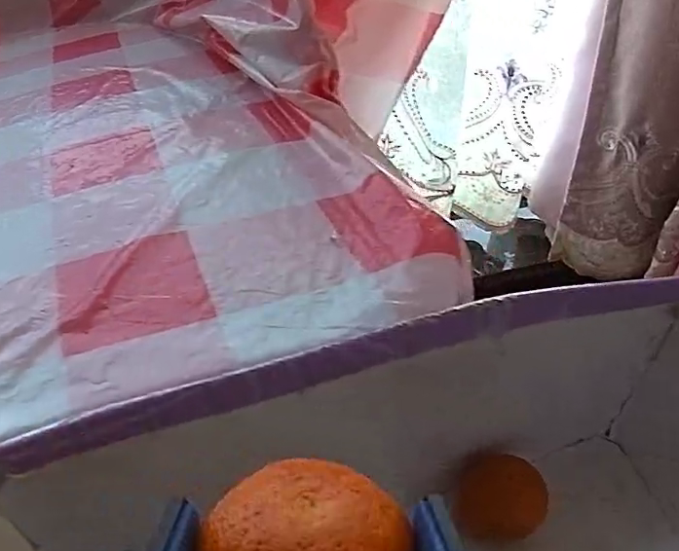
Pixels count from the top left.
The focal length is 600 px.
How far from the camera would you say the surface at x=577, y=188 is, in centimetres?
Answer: The depth of the surface at x=577, y=188 is 106.9 cm.
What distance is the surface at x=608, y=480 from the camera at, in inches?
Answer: Looking through the camera, the surface at x=608, y=480 is about 11.0 in away.
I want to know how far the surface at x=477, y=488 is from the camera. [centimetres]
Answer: The distance from the camera to the surface at x=477, y=488 is 25.0 cm.
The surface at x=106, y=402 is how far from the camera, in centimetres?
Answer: Along the camera's viewing axis, the surface at x=106, y=402 is 17.4 cm out.
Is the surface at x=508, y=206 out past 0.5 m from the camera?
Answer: yes
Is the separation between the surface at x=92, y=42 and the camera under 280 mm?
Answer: no
